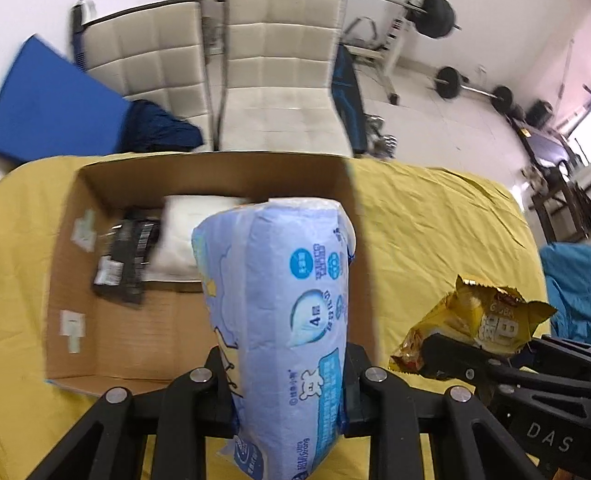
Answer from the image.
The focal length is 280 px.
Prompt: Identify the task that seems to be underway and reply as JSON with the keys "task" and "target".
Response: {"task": "moving a packet into or out of a box", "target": "pale blue and white packet"}

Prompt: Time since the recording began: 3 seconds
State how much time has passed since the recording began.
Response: 3 seconds have passed since the recording began.

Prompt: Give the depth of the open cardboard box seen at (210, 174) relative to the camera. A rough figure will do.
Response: About 32 centimeters

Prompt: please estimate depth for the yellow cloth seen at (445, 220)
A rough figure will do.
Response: About 45 centimeters

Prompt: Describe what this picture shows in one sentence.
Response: A black gripper holds a pale blue and white packet in front of an open cardboard box on a yellow-covered table, with a second robot arm and a gold packet at the right and chairs and weights in the background.

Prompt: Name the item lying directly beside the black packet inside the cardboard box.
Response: A white packet

